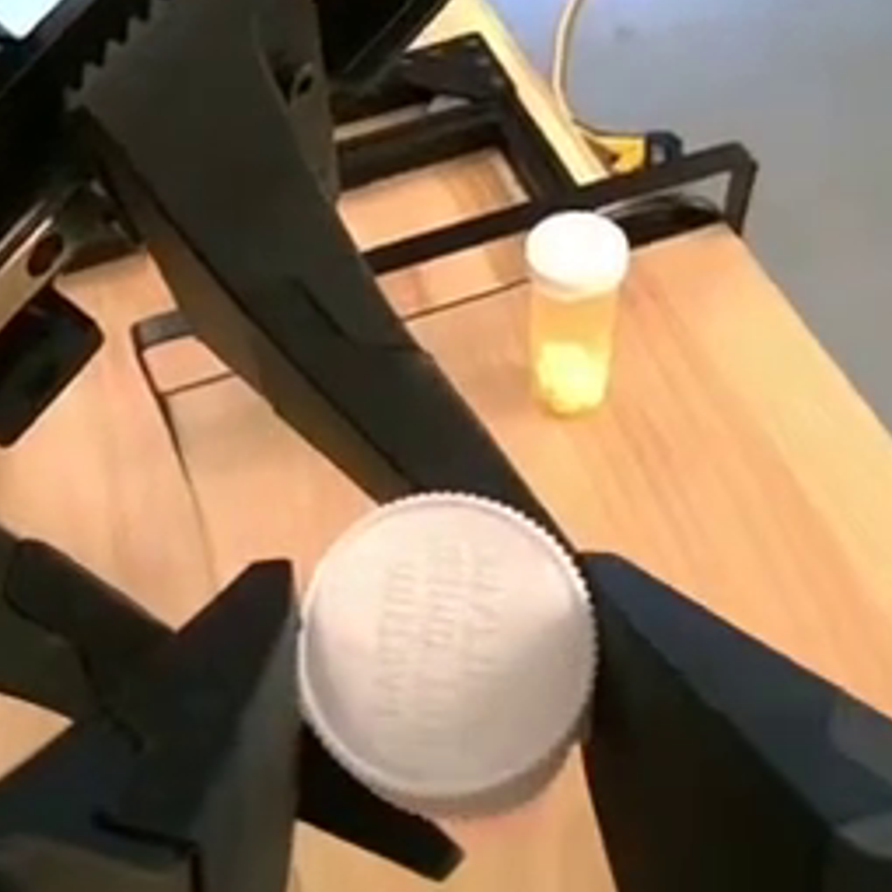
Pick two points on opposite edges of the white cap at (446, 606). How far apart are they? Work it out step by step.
True size: about 2.6 cm
Edge pixels: (446, 494), (446, 813)
Apparent size = 813 - 494 = 319 px
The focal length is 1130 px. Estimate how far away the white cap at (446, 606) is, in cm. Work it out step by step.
Depth = focal length * true size / apparent size = 1130 * 2.6 / 319 = 9.2 cm
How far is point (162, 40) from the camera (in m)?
0.120
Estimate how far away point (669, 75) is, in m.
1.932
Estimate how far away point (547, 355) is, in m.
0.329
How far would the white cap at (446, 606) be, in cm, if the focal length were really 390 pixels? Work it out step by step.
Depth = focal length * true size / apparent size = 390 * 2.6 / 319 = 3.2 cm
